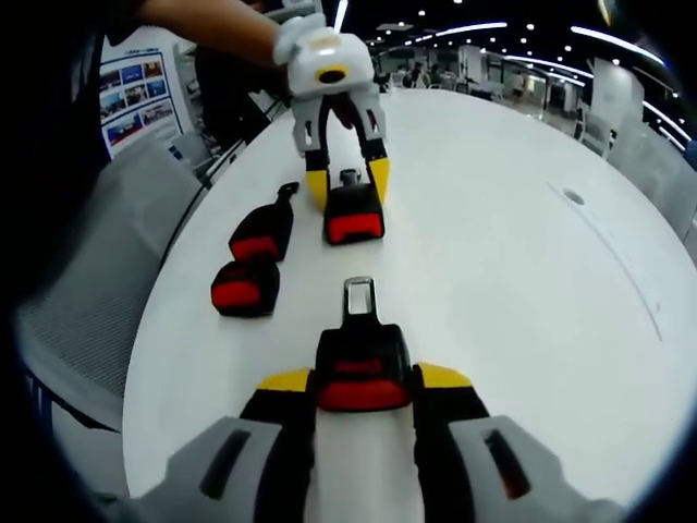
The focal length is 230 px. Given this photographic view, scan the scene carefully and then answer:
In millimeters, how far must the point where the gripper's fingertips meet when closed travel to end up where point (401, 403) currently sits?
37

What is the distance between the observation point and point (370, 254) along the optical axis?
0.624ft

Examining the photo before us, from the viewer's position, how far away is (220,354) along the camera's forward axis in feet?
0.464

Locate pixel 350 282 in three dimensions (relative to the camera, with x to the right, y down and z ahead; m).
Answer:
(-0.005, 0.014, 0.166)

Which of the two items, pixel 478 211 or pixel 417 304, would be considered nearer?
pixel 417 304

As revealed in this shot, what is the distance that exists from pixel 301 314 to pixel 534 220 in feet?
0.834

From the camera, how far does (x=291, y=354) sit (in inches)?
5.46

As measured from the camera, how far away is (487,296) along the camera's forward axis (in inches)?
5.75

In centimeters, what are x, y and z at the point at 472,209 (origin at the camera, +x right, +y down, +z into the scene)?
(12.2, -5.7, 21.5)

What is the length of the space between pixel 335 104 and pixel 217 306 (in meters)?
0.232

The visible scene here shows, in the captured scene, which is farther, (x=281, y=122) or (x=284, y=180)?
(x=281, y=122)

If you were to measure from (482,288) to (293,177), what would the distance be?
299mm

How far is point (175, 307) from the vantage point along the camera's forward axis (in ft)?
0.584

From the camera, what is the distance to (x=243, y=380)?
0.127 m

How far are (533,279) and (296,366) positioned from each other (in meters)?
0.192

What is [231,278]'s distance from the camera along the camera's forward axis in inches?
5.95

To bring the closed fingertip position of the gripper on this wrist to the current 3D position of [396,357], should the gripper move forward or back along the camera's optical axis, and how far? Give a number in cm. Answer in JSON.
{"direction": "back", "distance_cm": 1.9}

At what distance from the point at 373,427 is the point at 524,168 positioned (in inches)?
16.13

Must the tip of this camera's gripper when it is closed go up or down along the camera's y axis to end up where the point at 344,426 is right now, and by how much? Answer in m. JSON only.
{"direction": "down", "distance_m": 0.029}

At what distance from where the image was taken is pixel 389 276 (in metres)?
0.172

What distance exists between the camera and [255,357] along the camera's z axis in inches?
5.46

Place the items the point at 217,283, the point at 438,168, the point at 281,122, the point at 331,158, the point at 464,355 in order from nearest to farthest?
1. the point at 464,355
2. the point at 217,283
3. the point at 438,168
4. the point at 331,158
5. the point at 281,122

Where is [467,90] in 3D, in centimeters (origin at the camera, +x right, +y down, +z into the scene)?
(252.1, -392.4, 360.0)

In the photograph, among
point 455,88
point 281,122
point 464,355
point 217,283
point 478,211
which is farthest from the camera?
point 455,88

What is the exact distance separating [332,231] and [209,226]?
0.206 meters

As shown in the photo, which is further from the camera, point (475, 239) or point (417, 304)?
point (475, 239)

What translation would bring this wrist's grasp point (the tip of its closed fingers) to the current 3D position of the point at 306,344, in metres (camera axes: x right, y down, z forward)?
(-0.037, -0.008, 0.017)
